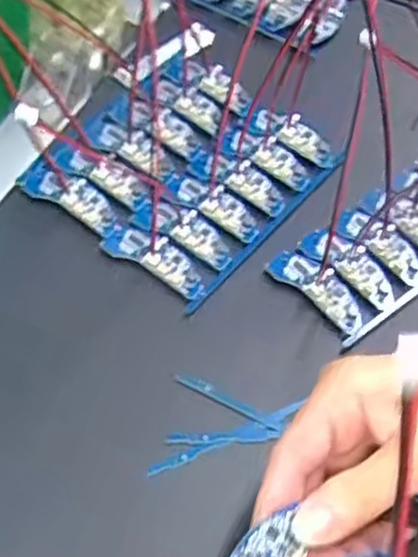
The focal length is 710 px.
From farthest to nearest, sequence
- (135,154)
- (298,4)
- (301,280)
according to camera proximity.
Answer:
1. (298,4)
2. (135,154)
3. (301,280)

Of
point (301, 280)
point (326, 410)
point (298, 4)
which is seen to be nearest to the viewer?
point (326, 410)

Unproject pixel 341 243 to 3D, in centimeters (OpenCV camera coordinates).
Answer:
(8.0, -2.0, 43.7)

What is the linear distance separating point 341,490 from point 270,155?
0.260 metres

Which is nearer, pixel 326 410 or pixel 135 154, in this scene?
pixel 326 410

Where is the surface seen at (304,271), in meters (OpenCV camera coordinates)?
(0.056, -0.003, 0.422)

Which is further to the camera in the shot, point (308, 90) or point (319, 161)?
point (308, 90)

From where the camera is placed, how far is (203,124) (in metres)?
0.485

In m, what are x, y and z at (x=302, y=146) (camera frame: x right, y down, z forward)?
(0.061, -0.083, 0.477)

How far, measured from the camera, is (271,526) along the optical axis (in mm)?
259

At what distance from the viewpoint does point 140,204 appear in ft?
1.457

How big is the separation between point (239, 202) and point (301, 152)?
0.201 ft

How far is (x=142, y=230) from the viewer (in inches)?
17.05

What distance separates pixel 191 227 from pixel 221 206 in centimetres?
2.6

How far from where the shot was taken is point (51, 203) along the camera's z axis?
0.448 meters

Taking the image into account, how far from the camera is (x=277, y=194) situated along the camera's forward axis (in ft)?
1.485

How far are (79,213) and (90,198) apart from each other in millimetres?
11

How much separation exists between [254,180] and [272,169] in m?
0.016

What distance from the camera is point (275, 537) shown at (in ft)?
0.845

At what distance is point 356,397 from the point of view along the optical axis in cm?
27.3

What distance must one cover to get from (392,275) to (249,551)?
22.5cm

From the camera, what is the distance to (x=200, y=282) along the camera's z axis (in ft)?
1.363
